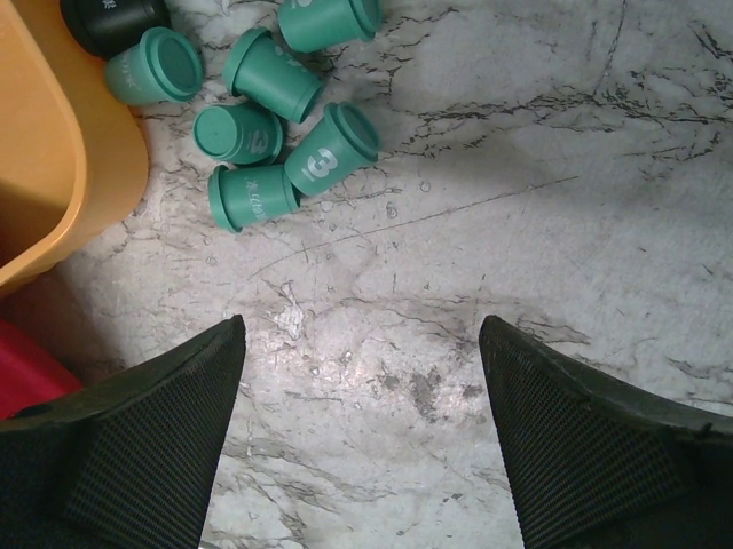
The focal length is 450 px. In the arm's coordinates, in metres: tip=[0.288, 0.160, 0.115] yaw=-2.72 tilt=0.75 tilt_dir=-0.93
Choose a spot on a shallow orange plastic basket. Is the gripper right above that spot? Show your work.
Shallow orange plastic basket: pixel (49, 205)
Spot straight below the gripper: (396, 281)
Gap right in the image ≈ -0.222 m
Gap up in the image ≈ 0.043 m
Image right, in the arm's axes = (cos(yaw), sin(yaw)) = (cos(-2.72), sin(-2.72)) = (-0.912, -0.409)
Image up, in the arm's axes = (-sin(yaw), cos(yaw)) = (0.409, -0.912)
Move = gap right × image right + gap up × image up = -0.222 × (-0.912, -0.409) + 0.043 × (0.409, -0.912) = (0.220, 0.052) m
New position = tip + move = (0.288, 0.160) + (0.220, 0.052) = (0.508, 0.212) m
Distance to move = √(0.220² + 0.052²) = 0.226 m
Lined up (within 0.02 m)? 0.226 ≥ 0.02, so no
